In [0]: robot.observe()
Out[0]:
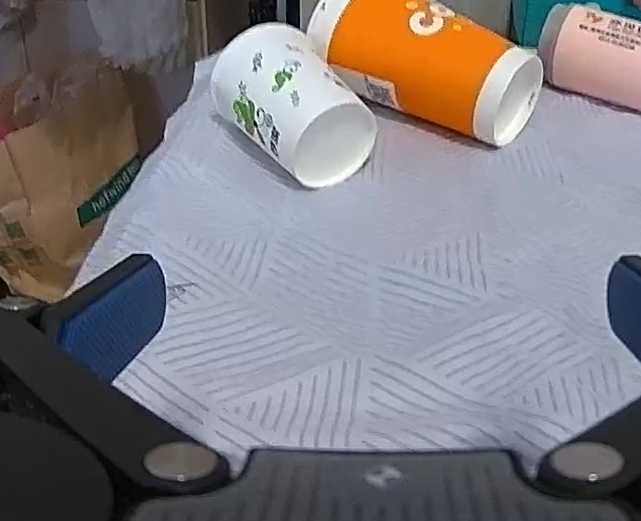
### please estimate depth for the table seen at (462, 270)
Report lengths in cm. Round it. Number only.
31

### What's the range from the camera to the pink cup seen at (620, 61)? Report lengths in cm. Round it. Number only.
43

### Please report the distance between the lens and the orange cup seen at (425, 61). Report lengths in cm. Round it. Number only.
39

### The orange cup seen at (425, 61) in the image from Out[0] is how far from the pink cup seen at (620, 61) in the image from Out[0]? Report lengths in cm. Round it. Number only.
15

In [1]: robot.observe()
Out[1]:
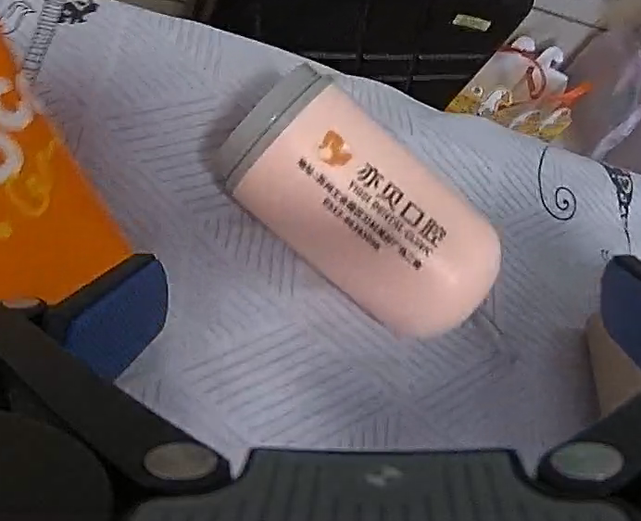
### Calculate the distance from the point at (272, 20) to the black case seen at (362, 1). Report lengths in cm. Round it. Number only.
10

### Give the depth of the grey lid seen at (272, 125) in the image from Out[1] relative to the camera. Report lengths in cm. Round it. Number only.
25

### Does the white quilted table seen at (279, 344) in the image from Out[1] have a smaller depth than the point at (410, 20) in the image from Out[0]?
yes

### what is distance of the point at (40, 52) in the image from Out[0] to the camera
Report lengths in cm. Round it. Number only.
123

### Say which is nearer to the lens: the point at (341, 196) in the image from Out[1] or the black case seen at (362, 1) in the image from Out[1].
point at (341, 196) in the image from Out[1]

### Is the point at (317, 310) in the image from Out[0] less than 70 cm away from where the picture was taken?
yes

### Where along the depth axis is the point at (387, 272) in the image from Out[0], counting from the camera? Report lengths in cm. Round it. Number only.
32

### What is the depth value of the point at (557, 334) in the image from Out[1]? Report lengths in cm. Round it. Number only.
33

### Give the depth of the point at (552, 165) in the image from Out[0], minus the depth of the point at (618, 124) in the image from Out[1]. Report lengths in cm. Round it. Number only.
-70

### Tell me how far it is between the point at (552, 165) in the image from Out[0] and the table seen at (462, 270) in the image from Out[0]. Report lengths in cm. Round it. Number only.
12

